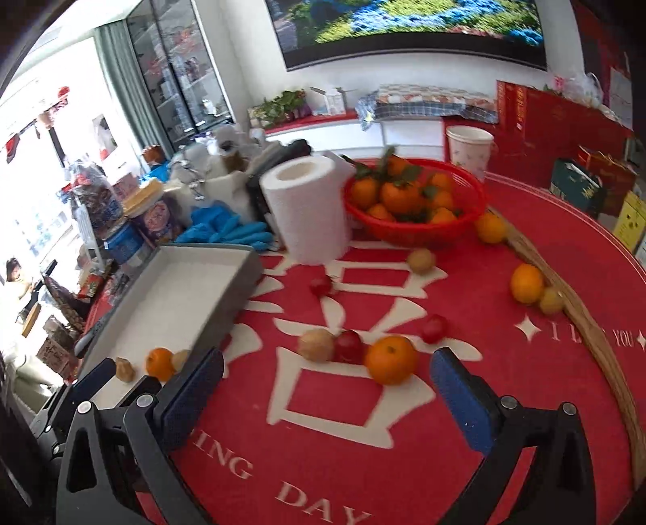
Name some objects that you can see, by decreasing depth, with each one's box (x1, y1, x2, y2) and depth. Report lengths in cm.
- gray tray: [79, 244, 262, 448]; 28.1 cm
- white paper cup: [446, 126, 494, 181]; 27.2 cm
- red plastic basket: [344, 159, 487, 247]; 25.6 cm
- red cherry tomato: [309, 275, 333, 298]; 23.1 cm
- white paper towel roll: [260, 156, 350, 265]; 21.4 cm
- red cherry tomato: [334, 330, 365, 364]; 17.8 cm
- red cherry tomato: [421, 314, 448, 344]; 17.0 cm

